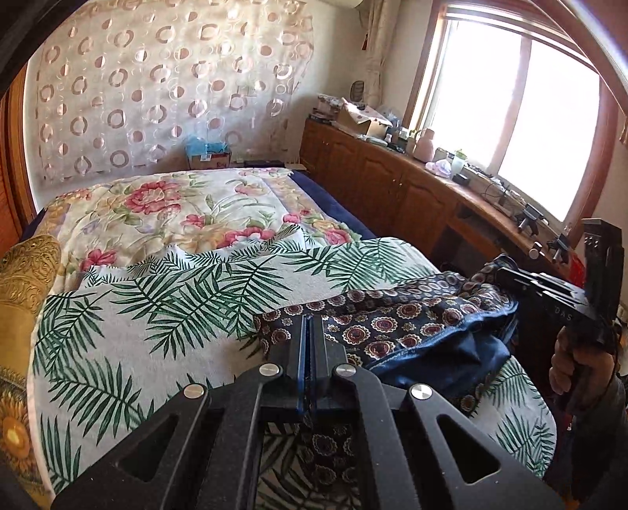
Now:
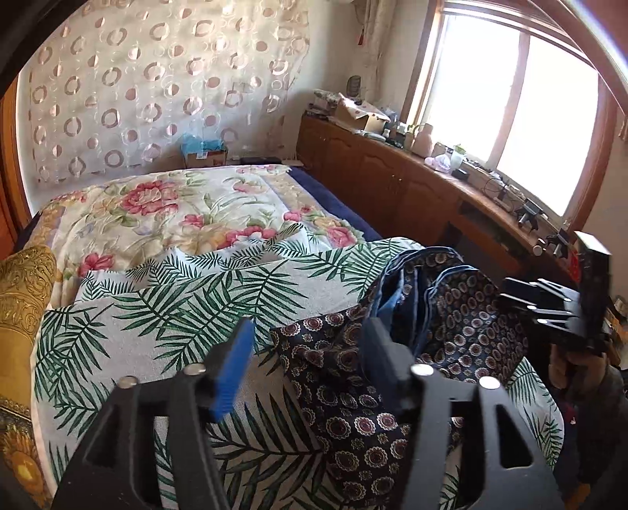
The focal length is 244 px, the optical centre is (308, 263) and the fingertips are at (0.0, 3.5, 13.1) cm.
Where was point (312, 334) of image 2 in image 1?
[292, 318]
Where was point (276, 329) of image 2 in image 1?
[258, 314]
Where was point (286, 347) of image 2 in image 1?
[267, 332]
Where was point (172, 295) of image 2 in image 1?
[165, 284]
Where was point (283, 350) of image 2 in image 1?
[264, 334]
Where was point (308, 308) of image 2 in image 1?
[291, 299]
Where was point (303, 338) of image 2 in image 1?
[283, 322]
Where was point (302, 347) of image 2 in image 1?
[281, 332]
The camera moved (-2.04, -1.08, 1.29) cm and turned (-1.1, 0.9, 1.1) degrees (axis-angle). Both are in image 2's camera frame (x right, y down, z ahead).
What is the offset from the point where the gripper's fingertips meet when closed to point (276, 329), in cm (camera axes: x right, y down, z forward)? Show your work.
In image 1: (258, 314)
Lens distortion: small
Without the rotation = (258, 314) rotated by (1.1, -0.9, -1.1) degrees = (255, 310)
Parallax in x = 255 - 276 = -21 px
Pixels from centre = 255 - 308 = -53 px
Depth = (focal length × move right - pixels from centre × move ahead) / parallax = (244 × (-2.04) - (-53) × 1.29) / (-21) = (-497.76 - (-68.37)) / (-21) = -429.39 / (-21) = 20.4 cm
Right of the camera ≈ -2.8 cm
Down from the camera ≈ 5.7 cm
From the fingertips = (right, down, depth) - fingertips = (-2.8, 5.7, 20.4) - (0.0, 3.5, 13.1) = (-2.8, 2.2, 7.3) cm
Would the fingertips close on that exact spot? no
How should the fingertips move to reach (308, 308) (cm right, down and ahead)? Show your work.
In image 1: (291, 299)
Lens distortion: small
Without the rotation = (291, 299) rotated by (1.1, -0.9, -1.1) degrees = (288, 295)
Parallax in x = 288 - 308 = -20 px
Pixels from centre = 288 - 308 = -20 px
Depth = (focal length × move right - pixels from centre × move ahead) / parallax = (244 × (-2.04) - (-20) × 1.29) / (-20) = (-497.76 - (-25.8)) / (-20) = -471.96 / (-20) = 23.6 cm
Right of the camera = (x - centre x) × depth / focal length = (308 - 308) × 23.6 / 244 = 0.0 cm
Down from the camera = (y - centre y) × depth / focal length = (308 - 263) × 23.6 / 244 = 4.4 cm
From the fingertips = (right, down, depth) - fingertips = (0.0, 4.4, 23.6) - (0.0, 3.5, 13.1) = (0.0, 0.9, 10.5) cm
Would the fingertips close on that exact spot? no
